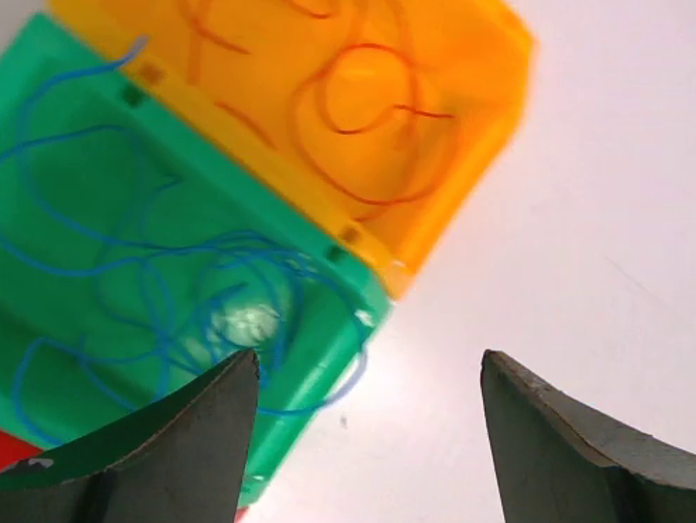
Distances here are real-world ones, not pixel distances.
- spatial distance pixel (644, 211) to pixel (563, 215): 3 in
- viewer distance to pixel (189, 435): 4 in
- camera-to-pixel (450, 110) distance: 11 in
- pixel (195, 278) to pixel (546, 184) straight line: 9 in
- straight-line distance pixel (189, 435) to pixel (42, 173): 8 in
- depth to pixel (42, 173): 10 in
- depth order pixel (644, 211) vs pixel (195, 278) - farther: pixel (644, 211)
